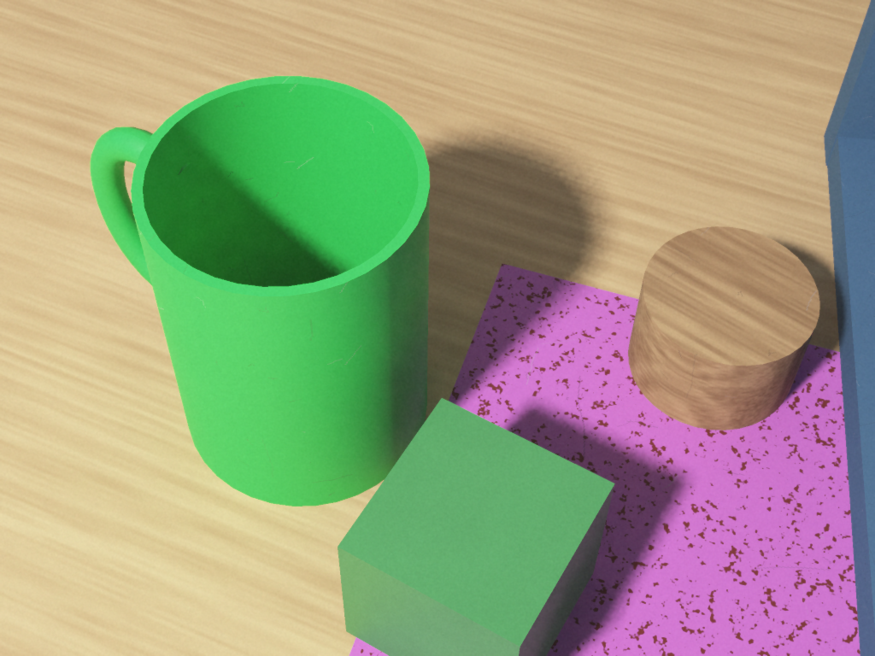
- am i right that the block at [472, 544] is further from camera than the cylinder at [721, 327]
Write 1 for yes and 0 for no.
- 0
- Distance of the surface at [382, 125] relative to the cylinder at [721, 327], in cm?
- 12.3 cm.
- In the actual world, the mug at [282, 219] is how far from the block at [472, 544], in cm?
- 12.8 cm.
